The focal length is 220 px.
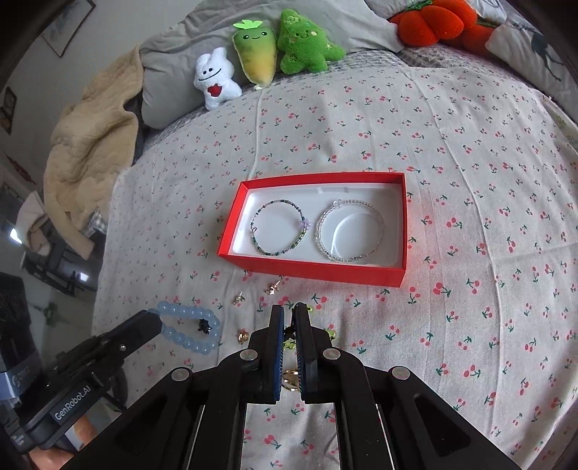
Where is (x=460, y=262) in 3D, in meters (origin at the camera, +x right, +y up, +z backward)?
(0.167, -0.008, -0.172)

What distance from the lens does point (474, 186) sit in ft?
0.625

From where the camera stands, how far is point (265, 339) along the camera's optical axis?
92 mm

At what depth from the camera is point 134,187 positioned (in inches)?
19.49

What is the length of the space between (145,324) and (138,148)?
84.3 cm

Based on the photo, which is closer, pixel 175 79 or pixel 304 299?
pixel 304 299

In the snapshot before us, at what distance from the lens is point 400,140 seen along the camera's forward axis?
0.256 meters

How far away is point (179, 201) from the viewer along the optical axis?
368 mm

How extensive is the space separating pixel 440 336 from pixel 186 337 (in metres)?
0.286

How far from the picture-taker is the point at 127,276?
0.363 m

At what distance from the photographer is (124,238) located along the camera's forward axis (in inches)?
17.87

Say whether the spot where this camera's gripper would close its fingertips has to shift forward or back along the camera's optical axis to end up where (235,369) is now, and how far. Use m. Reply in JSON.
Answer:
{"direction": "back", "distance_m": 0.060}

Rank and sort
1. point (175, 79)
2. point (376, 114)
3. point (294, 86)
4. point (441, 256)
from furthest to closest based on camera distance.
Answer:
point (175, 79) → point (294, 86) → point (376, 114) → point (441, 256)

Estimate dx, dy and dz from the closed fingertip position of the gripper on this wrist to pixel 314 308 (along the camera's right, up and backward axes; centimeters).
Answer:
(2.3, -1.7, -8.4)

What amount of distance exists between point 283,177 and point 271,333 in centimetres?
17.5

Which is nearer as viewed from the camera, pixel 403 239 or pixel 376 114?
pixel 403 239

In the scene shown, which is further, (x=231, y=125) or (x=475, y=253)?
(x=231, y=125)

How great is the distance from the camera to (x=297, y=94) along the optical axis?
32.6 cm

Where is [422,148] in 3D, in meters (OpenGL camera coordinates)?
(0.180, 0.145, -0.240)

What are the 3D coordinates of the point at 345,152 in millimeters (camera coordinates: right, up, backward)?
(75, 139, -275)

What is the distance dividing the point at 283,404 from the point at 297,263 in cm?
14.1

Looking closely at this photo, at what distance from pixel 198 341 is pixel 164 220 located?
0.811 ft

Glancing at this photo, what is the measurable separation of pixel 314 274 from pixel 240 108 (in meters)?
0.377

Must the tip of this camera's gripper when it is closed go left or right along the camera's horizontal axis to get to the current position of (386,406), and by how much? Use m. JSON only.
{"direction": "right", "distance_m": 0.032}

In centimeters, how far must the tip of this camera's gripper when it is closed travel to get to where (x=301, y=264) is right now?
6.2

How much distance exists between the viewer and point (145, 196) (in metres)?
0.466

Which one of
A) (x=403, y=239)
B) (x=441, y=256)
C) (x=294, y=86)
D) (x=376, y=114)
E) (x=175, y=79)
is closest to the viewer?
(x=403, y=239)
